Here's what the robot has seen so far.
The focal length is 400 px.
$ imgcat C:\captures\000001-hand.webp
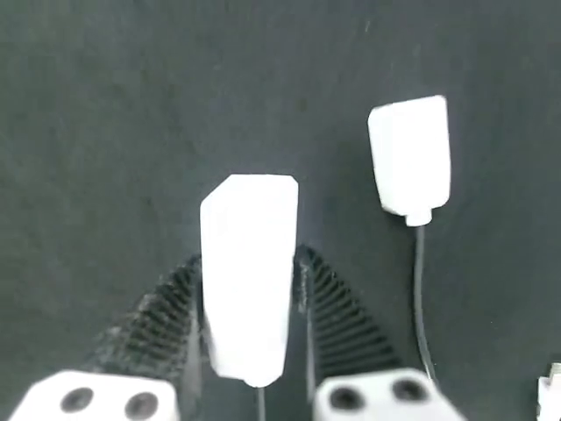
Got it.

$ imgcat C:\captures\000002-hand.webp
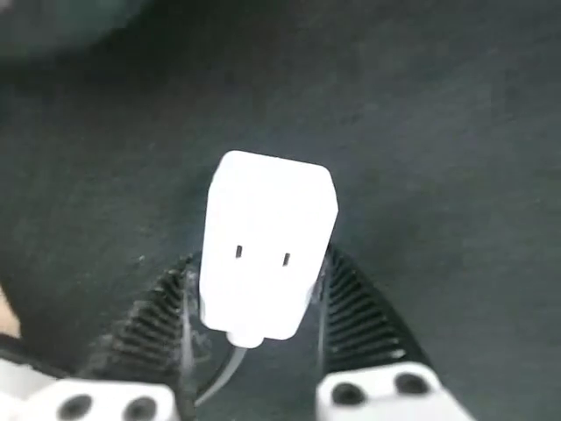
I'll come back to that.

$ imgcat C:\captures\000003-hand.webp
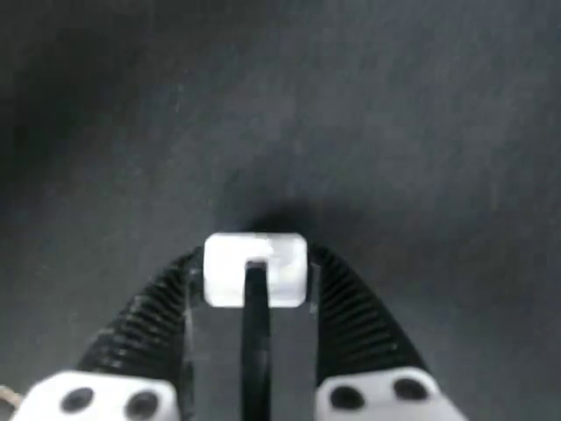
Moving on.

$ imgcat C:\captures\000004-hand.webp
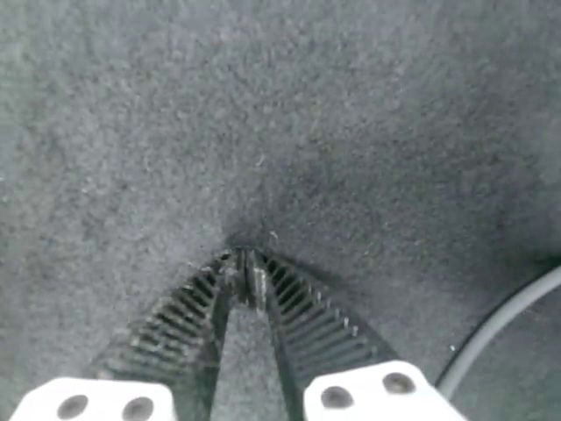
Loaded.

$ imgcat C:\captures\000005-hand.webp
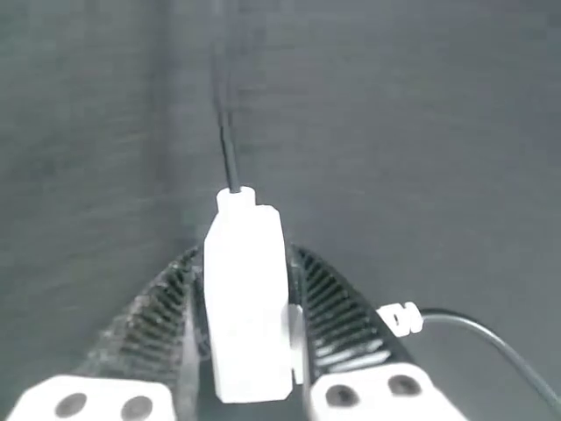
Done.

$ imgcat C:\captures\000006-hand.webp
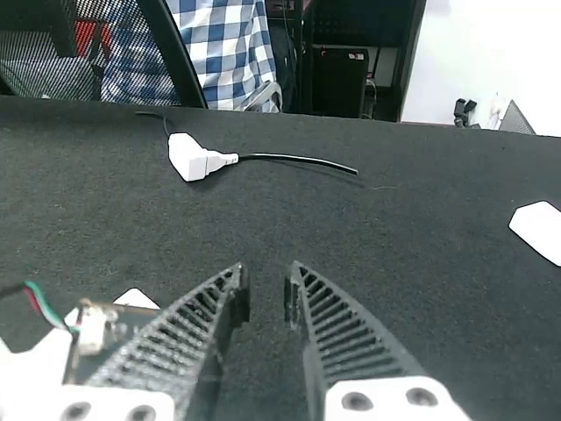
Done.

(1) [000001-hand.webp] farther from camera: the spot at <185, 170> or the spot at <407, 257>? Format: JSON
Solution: {"answer": "spot at <407, 257>"}
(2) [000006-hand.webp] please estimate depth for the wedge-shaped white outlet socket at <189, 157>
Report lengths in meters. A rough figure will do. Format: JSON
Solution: {"answer_m": 0.35}
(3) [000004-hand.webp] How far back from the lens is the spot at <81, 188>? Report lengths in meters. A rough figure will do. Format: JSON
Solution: {"answer_m": 0.12}
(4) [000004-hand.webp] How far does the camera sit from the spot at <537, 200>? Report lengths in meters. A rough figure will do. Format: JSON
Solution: {"answer_m": 0.13}
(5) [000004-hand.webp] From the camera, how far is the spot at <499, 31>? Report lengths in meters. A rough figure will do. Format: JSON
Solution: {"answer_m": 0.12}
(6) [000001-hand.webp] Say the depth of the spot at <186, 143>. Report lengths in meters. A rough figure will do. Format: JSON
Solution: {"answer_m": 0.17}
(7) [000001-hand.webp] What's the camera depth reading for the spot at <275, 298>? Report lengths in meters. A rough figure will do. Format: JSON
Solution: {"answer_m": 0.11}
